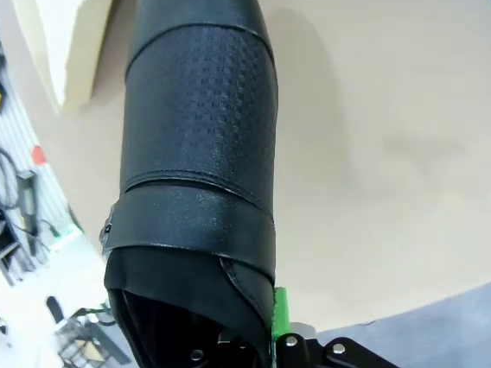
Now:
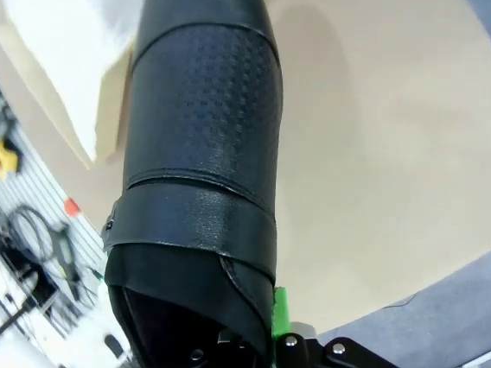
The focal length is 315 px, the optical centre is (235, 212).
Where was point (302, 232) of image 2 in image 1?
hidden
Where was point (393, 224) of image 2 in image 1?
[374, 237]
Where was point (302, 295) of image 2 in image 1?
hidden
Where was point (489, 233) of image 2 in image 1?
[478, 271]
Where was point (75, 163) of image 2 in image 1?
[48, 108]
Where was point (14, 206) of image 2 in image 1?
out of view
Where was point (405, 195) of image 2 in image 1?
[395, 208]
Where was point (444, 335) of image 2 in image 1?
[400, 363]
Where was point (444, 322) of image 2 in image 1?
[403, 350]
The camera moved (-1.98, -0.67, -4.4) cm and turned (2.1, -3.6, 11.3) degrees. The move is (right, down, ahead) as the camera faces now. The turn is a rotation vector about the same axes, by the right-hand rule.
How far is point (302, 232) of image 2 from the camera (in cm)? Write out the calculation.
Same point in image 1: hidden, so can't triangulate
Estimated depth ~ 36.8 cm
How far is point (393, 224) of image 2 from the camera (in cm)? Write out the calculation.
Same point in image 1: (374, 237)
Lens distortion: too large to triangulate
Estimated depth ~ 31.8 cm
